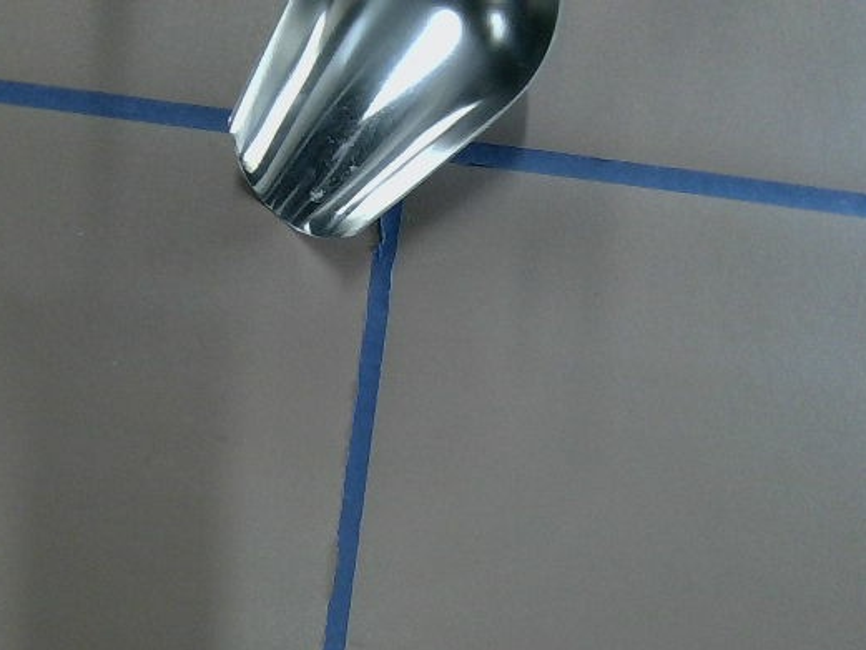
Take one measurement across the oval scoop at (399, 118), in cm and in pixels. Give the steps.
Actual size: about 10.8 cm
Edge pixels: (231, 118), (496, 118)
Size in the image = 496 - 231 = 265 px
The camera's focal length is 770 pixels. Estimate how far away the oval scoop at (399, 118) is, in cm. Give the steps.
Depth = focal length * actual size / size in the image = 770 * 10.8 / 265 = 31.4 cm
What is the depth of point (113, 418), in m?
0.341
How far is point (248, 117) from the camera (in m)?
0.319
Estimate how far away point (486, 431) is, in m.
0.344
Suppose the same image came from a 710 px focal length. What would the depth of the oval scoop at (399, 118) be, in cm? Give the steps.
Depth = focal length * actual size / size in the image = 710 * 10.8 / 265 = 28.9 cm
